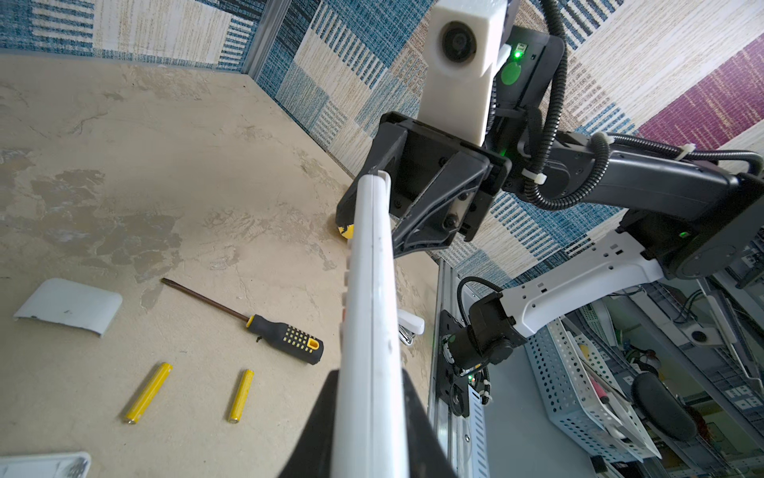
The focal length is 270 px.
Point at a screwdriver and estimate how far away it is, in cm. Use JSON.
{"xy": [285, 337], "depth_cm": 30.9}
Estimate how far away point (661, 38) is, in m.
0.484
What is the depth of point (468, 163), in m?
0.169
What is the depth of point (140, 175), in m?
0.341
